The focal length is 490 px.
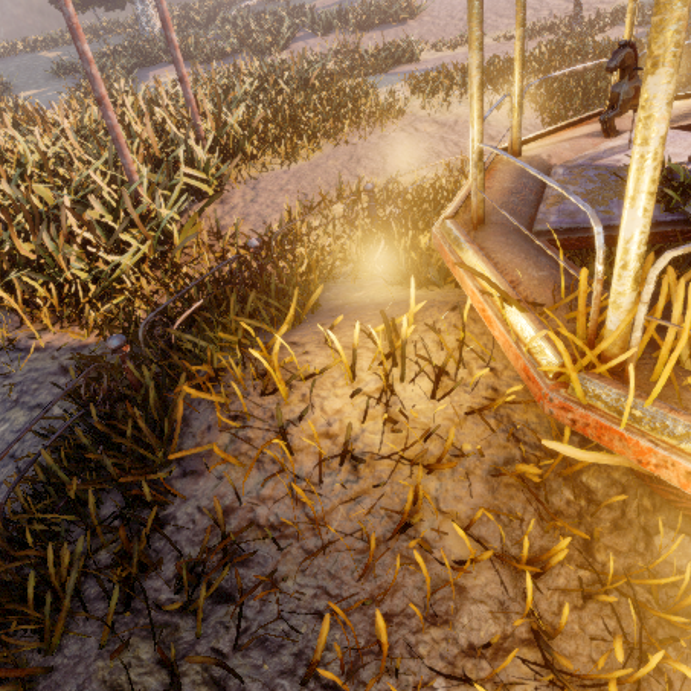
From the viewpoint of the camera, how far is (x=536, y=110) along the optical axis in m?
9.22

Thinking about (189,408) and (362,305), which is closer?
(189,408)

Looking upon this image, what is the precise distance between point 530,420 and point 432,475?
650 mm

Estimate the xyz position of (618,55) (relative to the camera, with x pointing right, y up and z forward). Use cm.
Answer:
(251, 267, 440)

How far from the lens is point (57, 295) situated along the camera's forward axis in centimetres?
629

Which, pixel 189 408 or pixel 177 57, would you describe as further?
pixel 177 57

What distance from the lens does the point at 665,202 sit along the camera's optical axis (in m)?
3.83

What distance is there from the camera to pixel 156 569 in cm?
264

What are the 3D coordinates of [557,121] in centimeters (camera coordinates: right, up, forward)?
(385, 407, 871)

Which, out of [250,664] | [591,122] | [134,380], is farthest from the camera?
[591,122]

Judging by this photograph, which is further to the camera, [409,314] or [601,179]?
[601,179]

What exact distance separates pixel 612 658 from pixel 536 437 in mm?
973

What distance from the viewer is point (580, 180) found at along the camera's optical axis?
4.47 m

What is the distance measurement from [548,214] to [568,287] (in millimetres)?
1414

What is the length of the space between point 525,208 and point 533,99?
646 centimetres

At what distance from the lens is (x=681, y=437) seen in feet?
5.82

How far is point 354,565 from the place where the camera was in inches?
95.9

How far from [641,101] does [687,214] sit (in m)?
2.46

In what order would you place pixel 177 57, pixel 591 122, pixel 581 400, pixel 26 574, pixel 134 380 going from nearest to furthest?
pixel 581 400 → pixel 26 574 → pixel 134 380 → pixel 591 122 → pixel 177 57

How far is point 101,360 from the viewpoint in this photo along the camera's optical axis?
4.88 metres

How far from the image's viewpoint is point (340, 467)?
2.74 metres

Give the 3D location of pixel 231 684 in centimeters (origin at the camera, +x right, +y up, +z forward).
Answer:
(-50, -149, 219)

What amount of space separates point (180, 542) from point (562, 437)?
6.98ft
